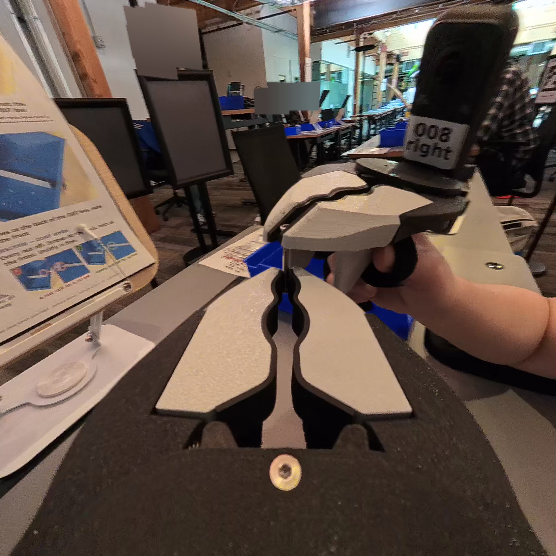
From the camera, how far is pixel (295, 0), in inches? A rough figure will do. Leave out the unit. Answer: 193
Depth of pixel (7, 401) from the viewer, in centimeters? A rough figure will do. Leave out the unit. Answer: 38
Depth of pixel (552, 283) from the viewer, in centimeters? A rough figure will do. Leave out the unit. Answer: 161
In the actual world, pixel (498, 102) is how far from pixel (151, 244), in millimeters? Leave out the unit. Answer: 1991
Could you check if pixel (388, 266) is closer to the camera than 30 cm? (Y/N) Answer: Y.
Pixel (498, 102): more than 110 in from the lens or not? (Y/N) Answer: N.
